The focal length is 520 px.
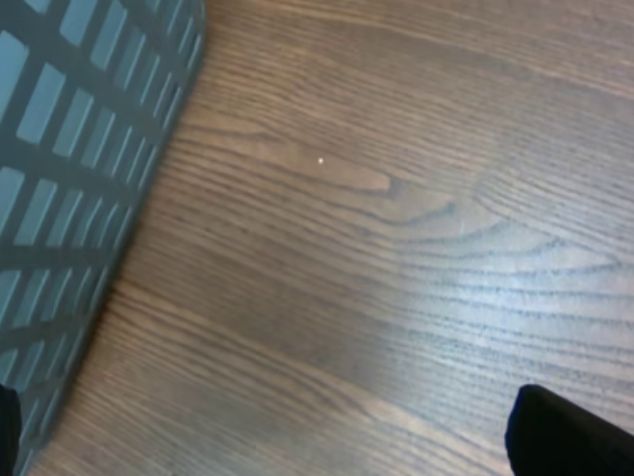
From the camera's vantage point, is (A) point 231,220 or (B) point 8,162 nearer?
(B) point 8,162

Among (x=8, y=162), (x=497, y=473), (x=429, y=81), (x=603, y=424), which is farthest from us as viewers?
(x=429, y=81)

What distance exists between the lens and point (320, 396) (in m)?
0.309

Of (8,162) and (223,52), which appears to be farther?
(223,52)

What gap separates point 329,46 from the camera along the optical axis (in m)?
0.328

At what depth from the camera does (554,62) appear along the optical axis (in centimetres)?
31.8

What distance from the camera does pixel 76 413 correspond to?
0.317 m

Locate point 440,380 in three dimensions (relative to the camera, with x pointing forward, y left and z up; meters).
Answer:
(0.306, -0.070, -0.081)

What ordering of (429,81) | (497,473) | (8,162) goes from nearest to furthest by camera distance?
1. (8,162)
2. (497,473)
3. (429,81)

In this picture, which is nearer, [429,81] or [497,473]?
[497,473]

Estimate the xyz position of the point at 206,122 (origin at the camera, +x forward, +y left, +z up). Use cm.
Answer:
(32.8, 7.3, 7.5)

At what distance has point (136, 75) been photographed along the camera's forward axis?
226mm

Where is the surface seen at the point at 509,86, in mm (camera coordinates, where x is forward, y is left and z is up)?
(318, -114, 91)

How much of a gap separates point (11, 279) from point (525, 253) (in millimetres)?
266

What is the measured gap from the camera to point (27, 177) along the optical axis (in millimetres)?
170

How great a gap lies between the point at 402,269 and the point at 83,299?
18.3 cm

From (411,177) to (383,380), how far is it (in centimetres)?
12.1

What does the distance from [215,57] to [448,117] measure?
15.3 centimetres

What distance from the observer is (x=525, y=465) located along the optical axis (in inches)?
3.81

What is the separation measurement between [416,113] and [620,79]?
4.54 inches

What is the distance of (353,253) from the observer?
1.034ft

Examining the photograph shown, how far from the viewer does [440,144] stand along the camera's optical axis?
12.51 inches

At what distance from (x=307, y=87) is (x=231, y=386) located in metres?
0.193
